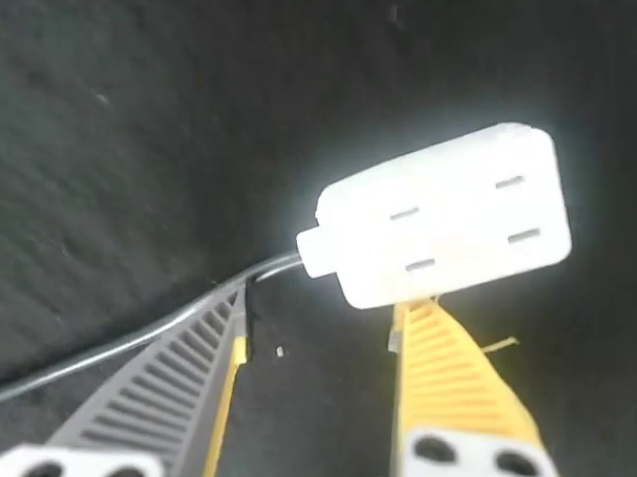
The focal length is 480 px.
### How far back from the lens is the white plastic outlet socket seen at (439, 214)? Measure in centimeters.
10.2 cm.

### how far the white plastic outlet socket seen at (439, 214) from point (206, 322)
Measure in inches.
2.2 in.

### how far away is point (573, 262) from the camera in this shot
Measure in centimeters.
13.5 cm.

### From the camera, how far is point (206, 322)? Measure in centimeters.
10.8 cm.

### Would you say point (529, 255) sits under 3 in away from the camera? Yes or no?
No.

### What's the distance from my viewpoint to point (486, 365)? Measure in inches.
3.7 in.

